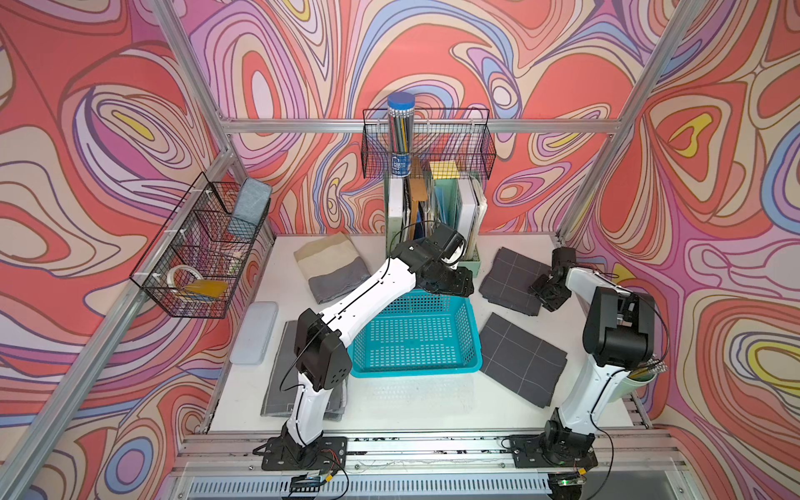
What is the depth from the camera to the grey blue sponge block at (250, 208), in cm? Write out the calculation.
Real size ≈ 15.4 cm
Edge pixels: (241, 235), (258, 180)
Apparent size = √((258 - 241)² + (235 - 180)²) = 58 px
Focal length ≈ 310 px
Depth = focal length × real size / apparent size = 310 × 15.4 / 58 = 82.3 cm
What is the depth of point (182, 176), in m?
0.778
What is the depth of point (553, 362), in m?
0.877
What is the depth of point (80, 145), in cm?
52.8
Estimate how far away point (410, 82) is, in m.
0.850
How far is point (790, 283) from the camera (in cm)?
54.0
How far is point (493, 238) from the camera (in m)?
1.237
